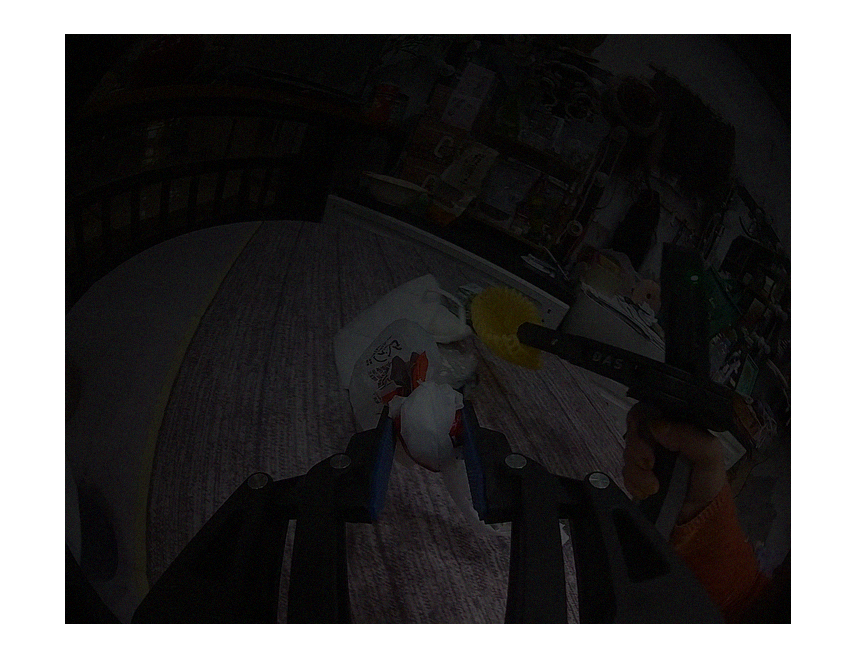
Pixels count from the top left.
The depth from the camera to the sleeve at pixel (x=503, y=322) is 26.1 centimetres.
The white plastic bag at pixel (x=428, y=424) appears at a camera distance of 10.6 centimetres.
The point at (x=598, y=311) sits 60.7 centimetres from the camera.
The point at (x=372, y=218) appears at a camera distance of 74.0 centimetres.
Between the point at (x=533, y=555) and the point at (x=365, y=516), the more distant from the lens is the point at (x=365, y=516).
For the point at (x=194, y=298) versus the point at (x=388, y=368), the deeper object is the point at (x=194, y=298).
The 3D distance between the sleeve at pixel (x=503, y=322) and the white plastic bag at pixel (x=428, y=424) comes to 17.8 centimetres.
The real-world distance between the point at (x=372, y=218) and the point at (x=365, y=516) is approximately 79.7 centimetres.
